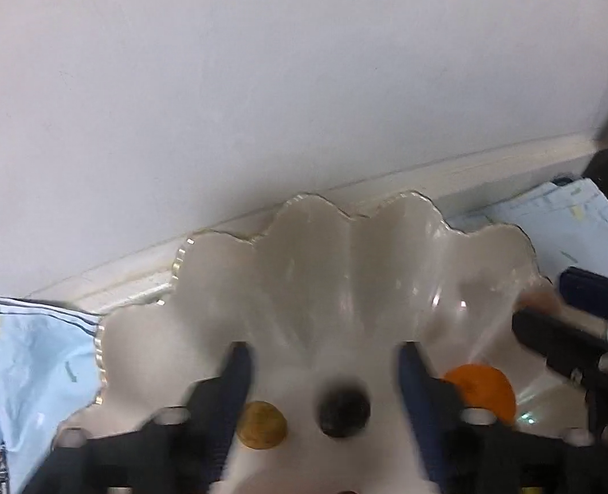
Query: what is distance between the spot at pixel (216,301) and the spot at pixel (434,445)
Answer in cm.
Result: Around 13.7 centimetres.
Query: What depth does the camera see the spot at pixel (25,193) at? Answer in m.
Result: Around 0.132 metres.
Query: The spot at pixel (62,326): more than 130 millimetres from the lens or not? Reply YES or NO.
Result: YES.
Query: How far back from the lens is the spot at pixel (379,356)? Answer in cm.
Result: Around 19.6 centimetres.
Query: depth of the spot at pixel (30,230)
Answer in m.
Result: Around 0.147 metres.
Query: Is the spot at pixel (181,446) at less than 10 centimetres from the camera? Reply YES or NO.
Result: YES.
